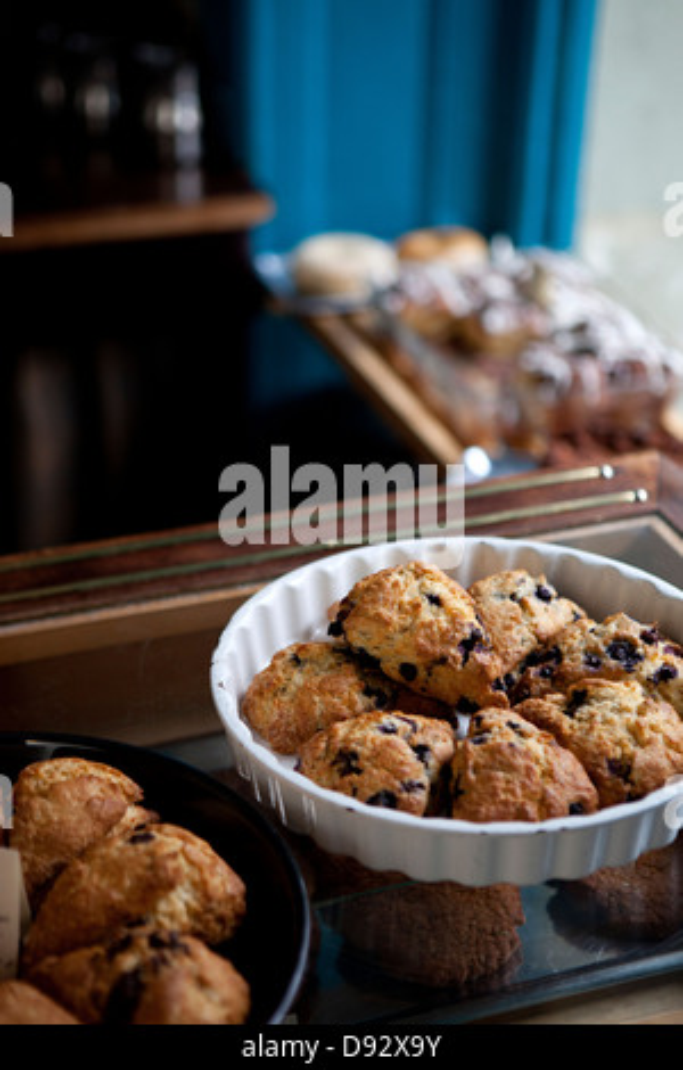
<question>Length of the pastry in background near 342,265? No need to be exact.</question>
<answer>The actual length of the pastry in background near 342,265 is close to 0.1 meters.</answer>
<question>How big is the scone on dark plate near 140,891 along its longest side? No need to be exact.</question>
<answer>The maximum extent of the scone on dark plate near 140,891 is roughly 0.1 meters.</answer>
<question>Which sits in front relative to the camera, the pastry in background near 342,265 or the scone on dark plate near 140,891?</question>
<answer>Out of the pastry in background near 342,265 and the scone on dark plate near 140,891, closest to the camera is the scone on dark plate.</answer>
